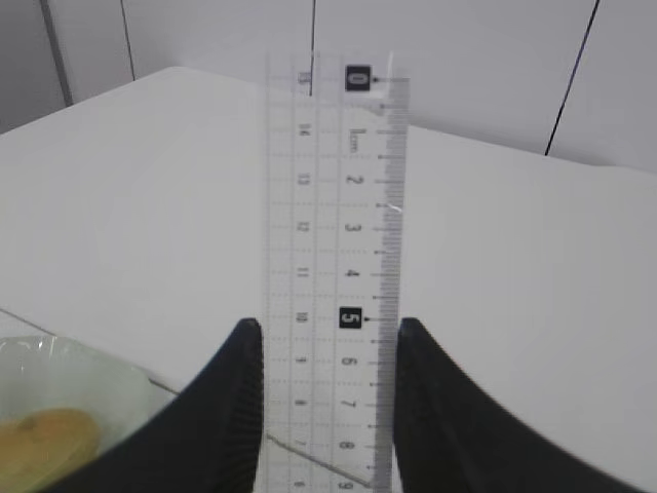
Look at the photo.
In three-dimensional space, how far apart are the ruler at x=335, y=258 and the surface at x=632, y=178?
roughly 73.3 cm
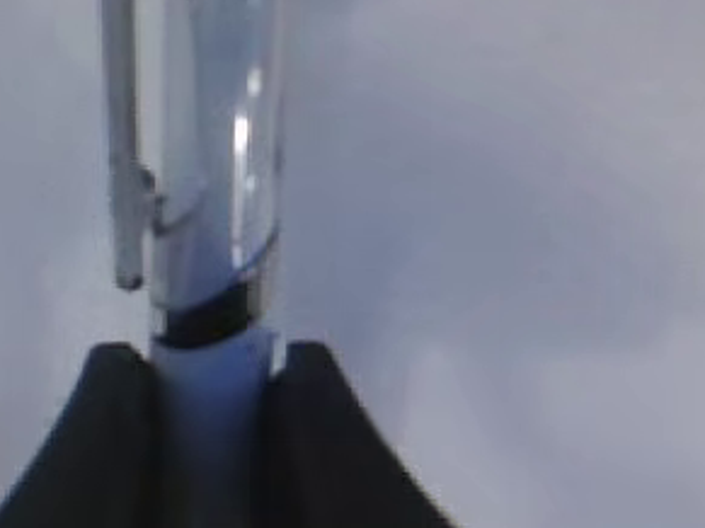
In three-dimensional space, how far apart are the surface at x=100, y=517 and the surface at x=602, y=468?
roughly 10.3 cm
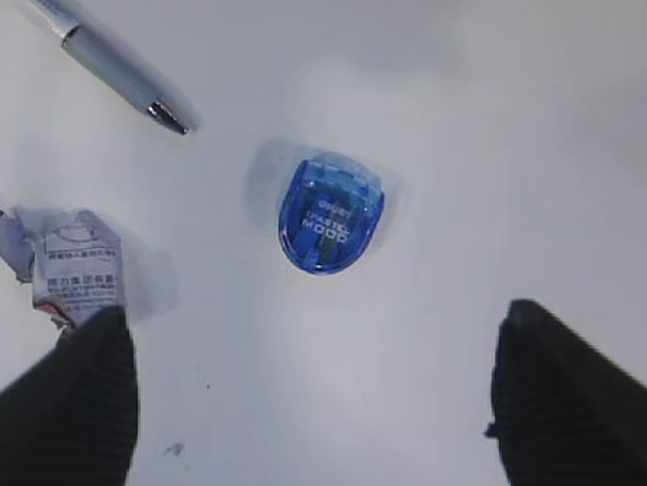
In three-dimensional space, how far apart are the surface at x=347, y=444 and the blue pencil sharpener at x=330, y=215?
roughly 9.9 cm
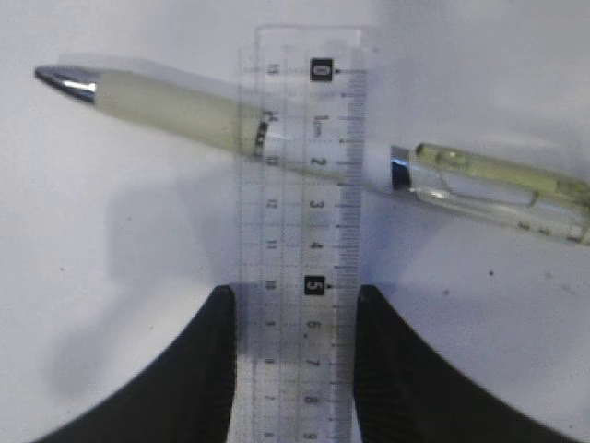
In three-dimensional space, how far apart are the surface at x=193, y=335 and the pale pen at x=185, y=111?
roughly 5.1 cm
